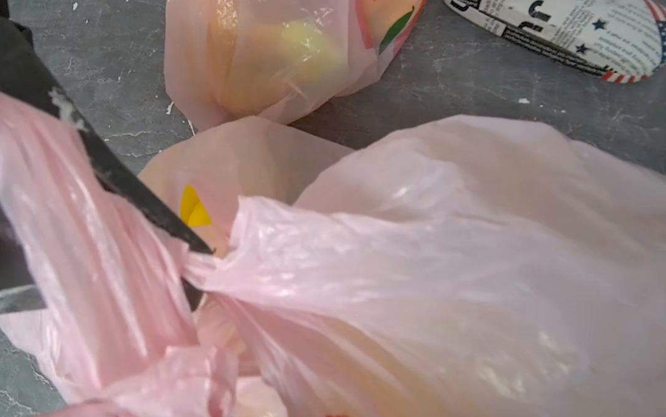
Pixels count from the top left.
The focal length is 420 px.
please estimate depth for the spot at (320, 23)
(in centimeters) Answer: 26.3 cm
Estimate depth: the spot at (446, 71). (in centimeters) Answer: 37.9 cm
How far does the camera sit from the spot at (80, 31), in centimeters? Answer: 41.5 cm
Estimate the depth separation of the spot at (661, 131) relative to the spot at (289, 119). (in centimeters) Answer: 4.8 cm
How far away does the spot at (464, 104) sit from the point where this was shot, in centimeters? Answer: 36.8 cm
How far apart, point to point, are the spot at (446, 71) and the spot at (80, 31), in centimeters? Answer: 38.3 cm
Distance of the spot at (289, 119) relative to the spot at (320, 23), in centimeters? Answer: 6.9 cm
